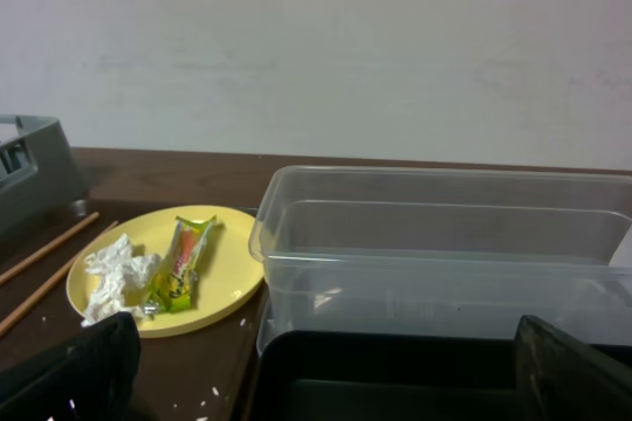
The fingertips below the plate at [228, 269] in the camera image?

Yes

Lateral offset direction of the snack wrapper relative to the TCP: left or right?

Left

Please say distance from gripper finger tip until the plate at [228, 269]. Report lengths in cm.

~28.4 centimeters

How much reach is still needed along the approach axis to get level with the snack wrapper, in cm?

~20.8 centimeters

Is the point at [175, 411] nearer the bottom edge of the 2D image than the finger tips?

Yes

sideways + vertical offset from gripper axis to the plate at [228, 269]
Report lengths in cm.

Left: 9.0 centimeters, down: 13.3 centimeters

